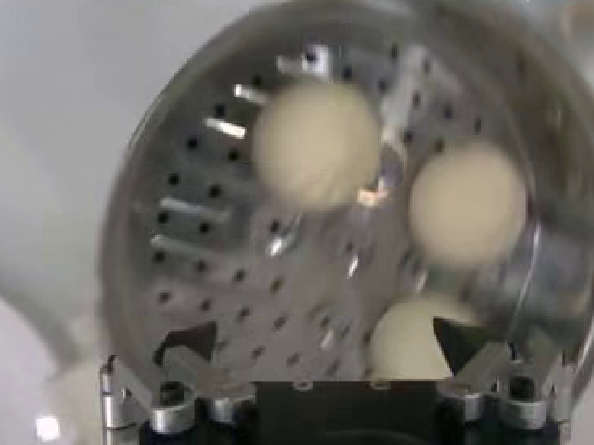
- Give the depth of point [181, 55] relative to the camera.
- Estimated at 43.8 cm.
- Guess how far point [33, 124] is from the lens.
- The depth is 41.8 cm.
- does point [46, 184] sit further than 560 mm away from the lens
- Nope.
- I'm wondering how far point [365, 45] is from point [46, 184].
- Just about 27.6 cm.
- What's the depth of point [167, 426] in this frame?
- Roughly 14.5 cm from the viewpoint.
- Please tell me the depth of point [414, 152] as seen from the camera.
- I'd say 34.5 cm.
